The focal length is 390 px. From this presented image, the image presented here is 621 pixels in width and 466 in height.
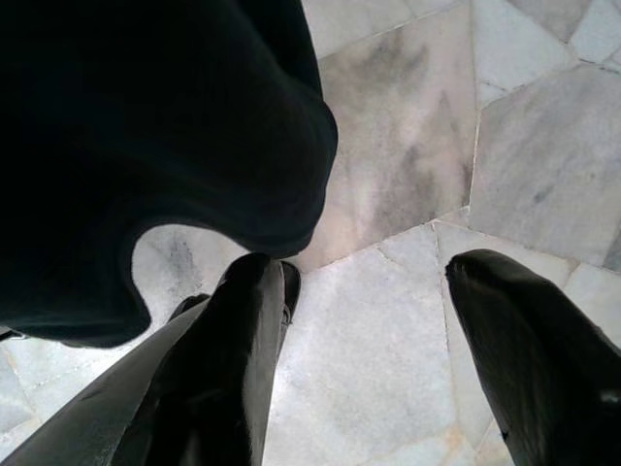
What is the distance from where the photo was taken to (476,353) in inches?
3.44

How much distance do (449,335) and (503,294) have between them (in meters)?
0.623

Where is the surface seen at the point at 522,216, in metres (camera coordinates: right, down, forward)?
(0.354, -0.021, 0.653)

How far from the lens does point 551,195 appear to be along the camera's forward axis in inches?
25.92

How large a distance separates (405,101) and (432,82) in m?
0.057

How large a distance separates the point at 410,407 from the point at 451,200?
1.145 feet

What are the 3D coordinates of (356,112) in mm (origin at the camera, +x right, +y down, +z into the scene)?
(73, -188, 632)

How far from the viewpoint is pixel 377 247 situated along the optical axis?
637mm

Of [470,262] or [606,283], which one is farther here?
[606,283]

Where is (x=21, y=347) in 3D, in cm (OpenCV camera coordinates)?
(-46.6, 19.0, 62.3)

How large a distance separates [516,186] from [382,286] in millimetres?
281

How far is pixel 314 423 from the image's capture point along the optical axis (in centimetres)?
64.5

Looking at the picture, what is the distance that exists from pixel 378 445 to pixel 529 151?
0.553m

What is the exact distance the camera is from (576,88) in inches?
26.04

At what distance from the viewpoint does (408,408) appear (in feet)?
2.119

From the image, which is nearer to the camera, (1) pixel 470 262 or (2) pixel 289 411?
(1) pixel 470 262

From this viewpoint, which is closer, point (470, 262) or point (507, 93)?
point (470, 262)

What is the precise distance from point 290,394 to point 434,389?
0.782 ft

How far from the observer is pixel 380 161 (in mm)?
635

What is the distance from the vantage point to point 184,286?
0.629 m

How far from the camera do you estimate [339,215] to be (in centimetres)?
63.4
